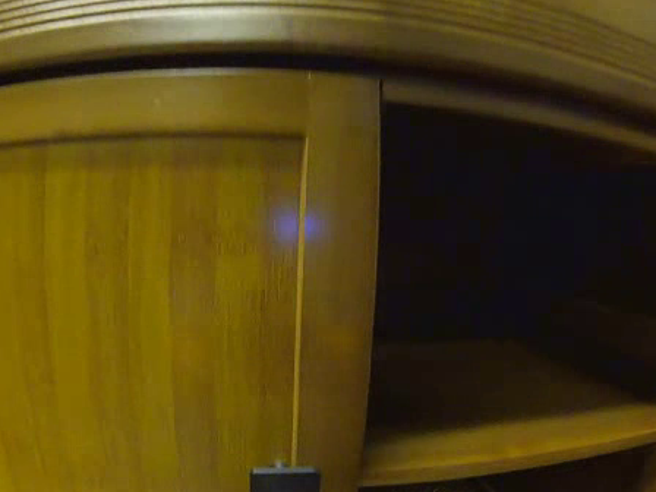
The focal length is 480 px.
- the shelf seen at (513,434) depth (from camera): 25.3 centimeters.
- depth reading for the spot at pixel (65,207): 18.1 centimeters.
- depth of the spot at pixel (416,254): 52.4 centimeters.
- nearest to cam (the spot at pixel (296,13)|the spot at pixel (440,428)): The spot at pixel (296,13).
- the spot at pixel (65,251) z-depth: 18.3 centimeters.
